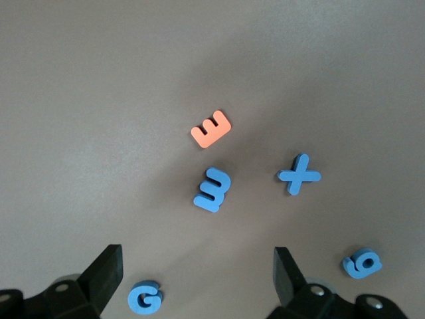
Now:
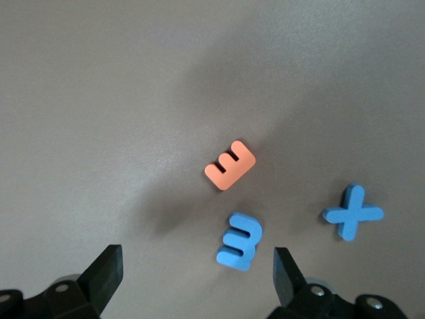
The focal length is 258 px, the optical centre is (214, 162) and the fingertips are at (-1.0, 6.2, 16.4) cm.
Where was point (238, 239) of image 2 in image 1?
[211, 187]
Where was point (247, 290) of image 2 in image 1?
[215, 228]
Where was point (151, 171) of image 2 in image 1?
[148, 128]
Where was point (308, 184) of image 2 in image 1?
[269, 150]
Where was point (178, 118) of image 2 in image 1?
[174, 88]
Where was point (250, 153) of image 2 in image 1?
[227, 121]
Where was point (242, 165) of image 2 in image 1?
[220, 130]
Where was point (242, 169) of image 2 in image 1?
[219, 133]
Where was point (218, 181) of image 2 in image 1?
[200, 140]
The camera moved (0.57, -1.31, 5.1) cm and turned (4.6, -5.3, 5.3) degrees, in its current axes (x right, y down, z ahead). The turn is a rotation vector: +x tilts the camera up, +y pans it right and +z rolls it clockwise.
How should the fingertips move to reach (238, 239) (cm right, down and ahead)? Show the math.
Match in image 1: (211, 187)
Lens distortion: small
Without the rotation = (211, 187) rotated by (-4.6, 5.3, -5.3) degrees = (238, 207)
Shift in y = 207 - 239 = -32 px
Pixels from centre = 207 - 162 = 45 px
Depth = (focal length × move down - pixels from centre × move ahead) / shift = (258 × (-1.31) - 45 × 5.1) / (-32) = (-337.98 - 229.5) / (-32) = -567.48 / (-32) = 17.7 cm
Right of the camera = (x - centre x) × depth / focal length = (238 - 214) × 17.7 / 258 = 1.6 cm
Down from the camera = (y - centre y) × depth / focal length = (239 - 162) × 17.7 / 258 = 5.3 cm
From the fingertips = (right, down, depth) - fingertips = (1.6, 5.3, 17.7) - (-1.0, 6.2, 16.4) = (2.6, -0.9, 1.3) cm
Between the fingers? maybe
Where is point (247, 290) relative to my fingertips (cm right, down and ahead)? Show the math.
Match in image 1: (215, 228)
Lens distortion: small
Without the rotation = (215, 228) rotated by (-4.6, 5.3, -5.3) degrees = (247, 250)
Shift in y = 250 - 290 = -40 px
Pixels from centre = 250 - 162 = 88 px
Depth = (focal length × move down - pixels from centre × move ahead) / shift = (258 × (-1.31) - 88 × 5.1) / (-40) = (-337.98 - 448.8) / (-40) = -786.78 / (-40) = 19.7 cm
Right of the camera = (x - centre x) × depth / focal length = (247 - 214) × 19.7 / 258 = 2.5 cm
Down from the camera = (y - centre y) × depth / focal length = (290 - 162) × 19.7 / 258 = 9.8 cm
From the fingertips = (right, down, depth) - fingertips = (2.5, 9.8, 19.7) - (-1.0, 6.2, 16.4) = (3.5, 3.6, 3.3) cm
Between the fingers? no
